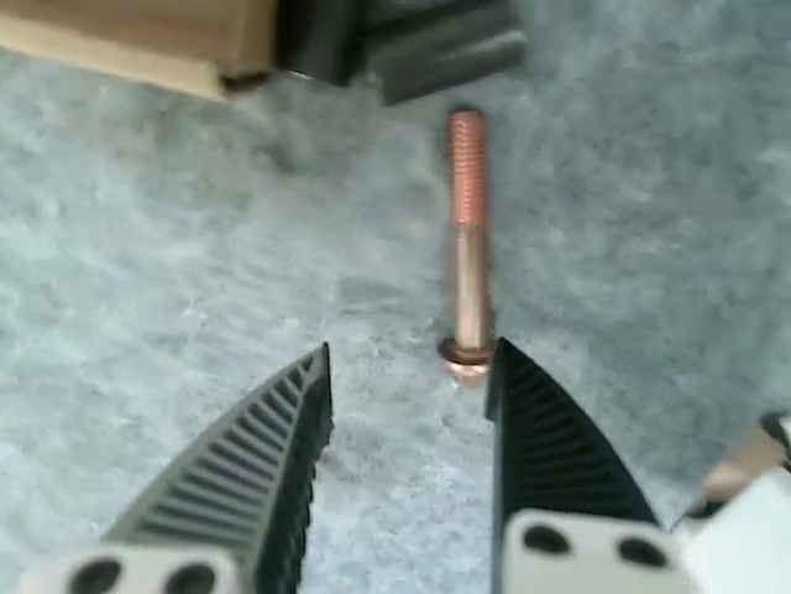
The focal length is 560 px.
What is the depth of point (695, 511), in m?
0.210
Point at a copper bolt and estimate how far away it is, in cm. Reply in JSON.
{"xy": [469, 236], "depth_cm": 17.2}
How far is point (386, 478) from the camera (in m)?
0.218
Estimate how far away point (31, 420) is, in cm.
21.6
